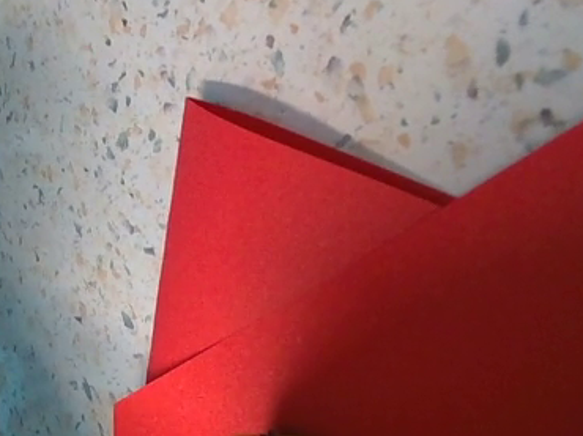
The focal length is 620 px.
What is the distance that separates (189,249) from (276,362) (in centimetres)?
2.5

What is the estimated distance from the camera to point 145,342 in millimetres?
117

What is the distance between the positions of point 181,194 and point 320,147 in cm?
2.8

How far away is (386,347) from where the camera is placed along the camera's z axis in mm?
75

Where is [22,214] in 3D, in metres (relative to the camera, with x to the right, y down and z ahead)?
(-0.065, -0.001, 0.146)

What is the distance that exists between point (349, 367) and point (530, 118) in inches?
1.46

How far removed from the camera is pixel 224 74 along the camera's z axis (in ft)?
0.307

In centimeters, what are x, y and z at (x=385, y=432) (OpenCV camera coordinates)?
(1.2, 2.7, 7.7)

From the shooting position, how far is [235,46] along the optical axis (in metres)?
0.091

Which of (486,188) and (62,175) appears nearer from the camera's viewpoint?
(486,188)

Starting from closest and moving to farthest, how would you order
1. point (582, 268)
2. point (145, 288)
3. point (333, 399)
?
point (582, 268) → point (333, 399) → point (145, 288)

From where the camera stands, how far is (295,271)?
8.5cm

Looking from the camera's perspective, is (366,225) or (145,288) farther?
(145,288)

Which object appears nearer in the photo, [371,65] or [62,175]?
[371,65]

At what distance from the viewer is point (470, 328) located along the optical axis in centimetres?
6.8

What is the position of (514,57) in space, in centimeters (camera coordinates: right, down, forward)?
(2.3, -1.6, 6.5)

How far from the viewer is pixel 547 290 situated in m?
0.062

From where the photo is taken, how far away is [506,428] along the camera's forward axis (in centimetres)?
6.6

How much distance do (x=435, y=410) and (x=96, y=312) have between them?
0.265 feet

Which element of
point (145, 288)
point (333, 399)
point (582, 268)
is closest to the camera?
point (582, 268)

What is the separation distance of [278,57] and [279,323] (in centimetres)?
3.7

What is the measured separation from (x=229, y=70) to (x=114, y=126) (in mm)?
33

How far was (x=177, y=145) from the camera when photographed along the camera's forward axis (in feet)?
0.339
